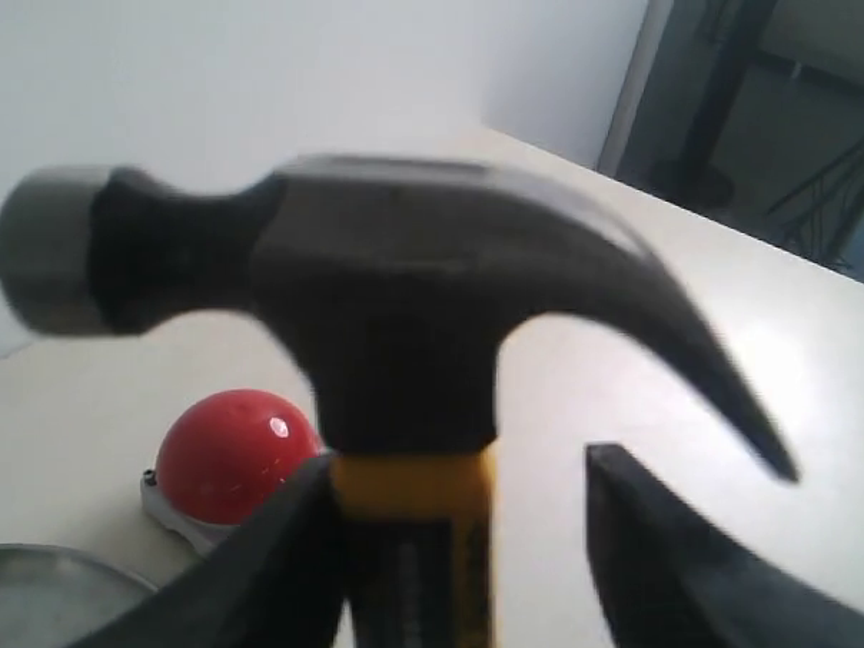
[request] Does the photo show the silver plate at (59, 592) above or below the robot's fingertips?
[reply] In the photo, the silver plate at (59, 592) is below the robot's fingertips.
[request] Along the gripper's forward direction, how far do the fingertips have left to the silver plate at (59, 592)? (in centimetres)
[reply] 19.1 cm from the fingertips.
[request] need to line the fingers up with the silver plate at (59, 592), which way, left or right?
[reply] I'd say left.
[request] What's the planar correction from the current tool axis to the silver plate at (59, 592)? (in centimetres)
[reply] Move the gripper 20.6 cm to the left and 19.2 cm down.
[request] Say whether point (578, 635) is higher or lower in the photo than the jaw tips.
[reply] In the photo, point (578, 635) appears lower than the jaw tips.
